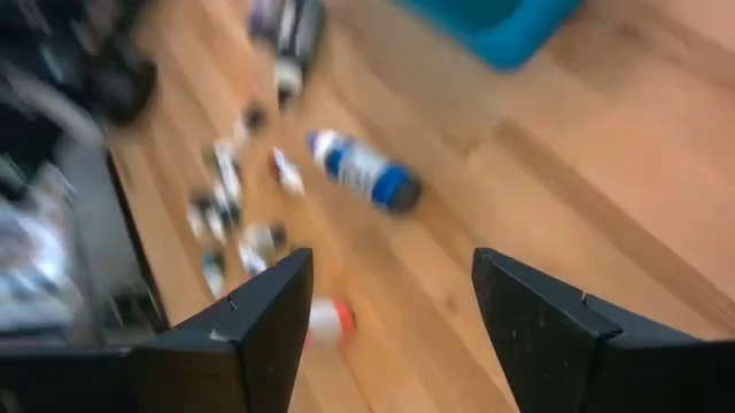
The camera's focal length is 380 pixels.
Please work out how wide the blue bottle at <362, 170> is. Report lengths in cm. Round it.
About 4 centimetres.
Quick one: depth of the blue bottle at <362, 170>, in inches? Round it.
About 11 inches.
